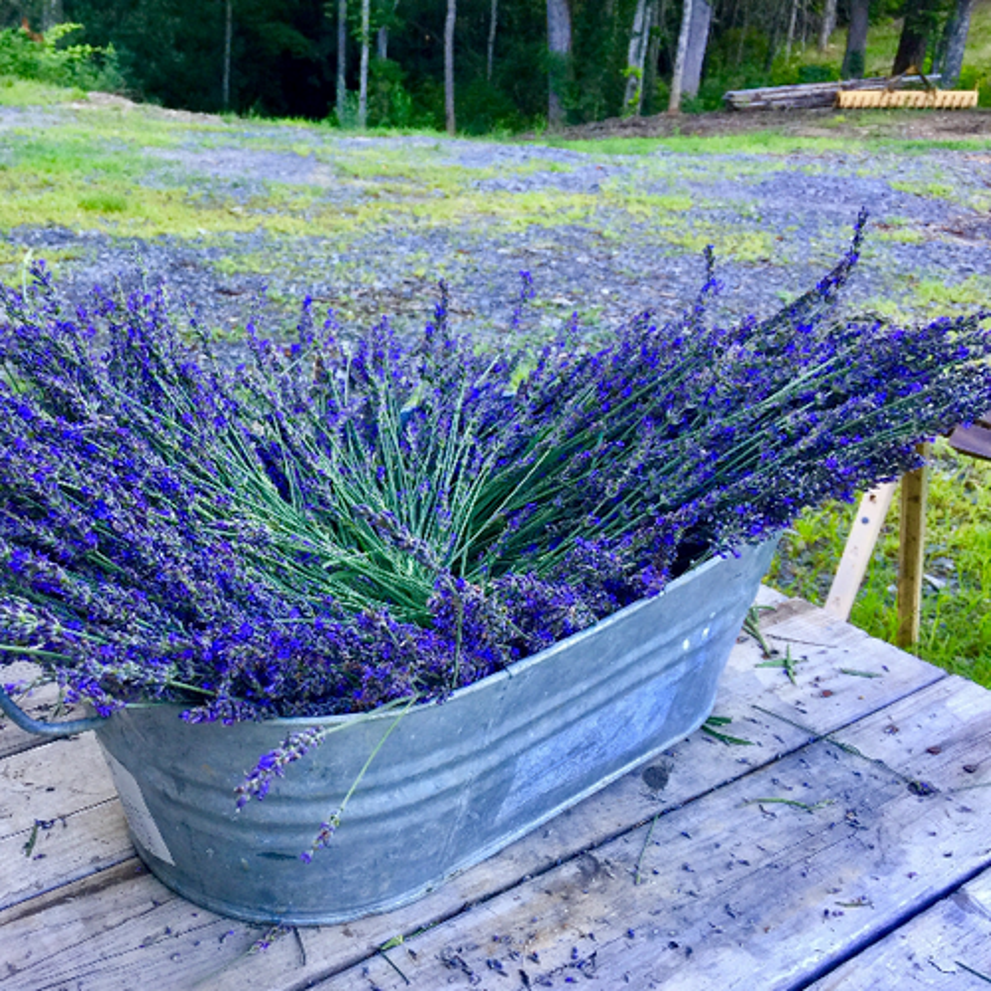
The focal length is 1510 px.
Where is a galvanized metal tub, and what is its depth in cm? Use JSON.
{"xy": [425, 766], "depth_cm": 113.0}
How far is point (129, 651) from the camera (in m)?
1.10
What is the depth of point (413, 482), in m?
1.19
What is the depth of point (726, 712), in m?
1.25
